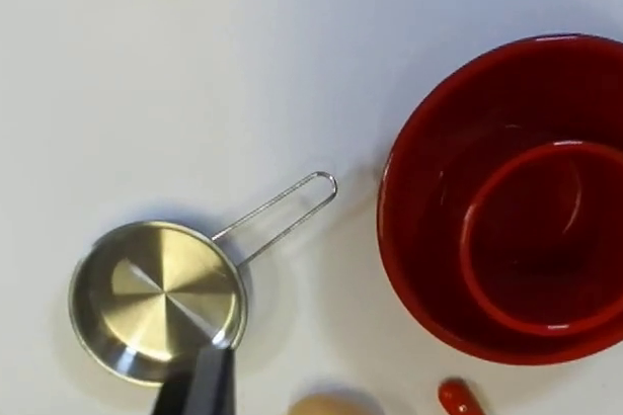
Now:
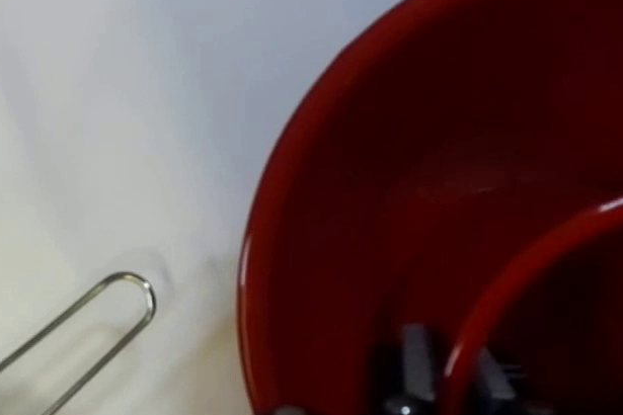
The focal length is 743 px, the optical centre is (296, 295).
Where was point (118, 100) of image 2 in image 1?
[322, 75]
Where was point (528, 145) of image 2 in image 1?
[543, 123]
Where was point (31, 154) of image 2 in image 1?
[271, 101]
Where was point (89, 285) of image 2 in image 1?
[301, 177]
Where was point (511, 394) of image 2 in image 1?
on the gripper
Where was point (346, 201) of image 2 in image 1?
[442, 145]
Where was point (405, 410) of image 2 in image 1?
on the gripper
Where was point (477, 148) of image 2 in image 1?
[516, 121]
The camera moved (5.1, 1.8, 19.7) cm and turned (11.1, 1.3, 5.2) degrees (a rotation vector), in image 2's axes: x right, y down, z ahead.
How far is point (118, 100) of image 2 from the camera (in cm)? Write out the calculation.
Same point in image 1: (322, 75)
Lens distortion: small
With the camera's turn undone = (322, 75) rotated by (-11.1, -1.3, -5.2) degrees = (292, 224)
Parallax in x = 292 - 118 = 174 px
Pixels from centre = 292 - 296 = -4 px
Depth = (focal length * move right - pixels from centre * move ahead) / parallax = (743 * 5.1 - (-4) * 19.7) / 174 = (3789.3 - (-78.8)) / 174 = 3868.1 / 174 = 22.2 cm
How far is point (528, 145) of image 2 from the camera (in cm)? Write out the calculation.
Same point in image 1: (543, 123)
Lens distortion: small
With the camera's turn undone = (543, 123) rotated by (-11.1, -1.3, -5.2) degrees = (508, 250)
Parallax in y = 250 - 145 = 105 px
Pixels from centre = 250 - 295 = -45 px
Depth = (focal length * move down - pixels from centre * move ahead) / parallax = (743 * 1.8 - (-45) * 19.7) / 105 = (1337.4 - (-886.5)) / 105 = 2223.9 / 105 = 21.2 cm
